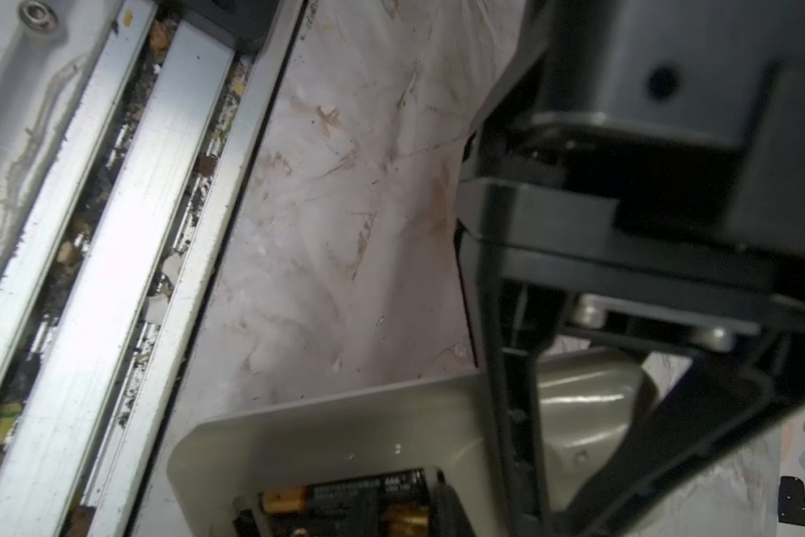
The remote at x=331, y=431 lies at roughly 10 cm from the camera.
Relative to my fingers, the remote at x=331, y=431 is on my left.
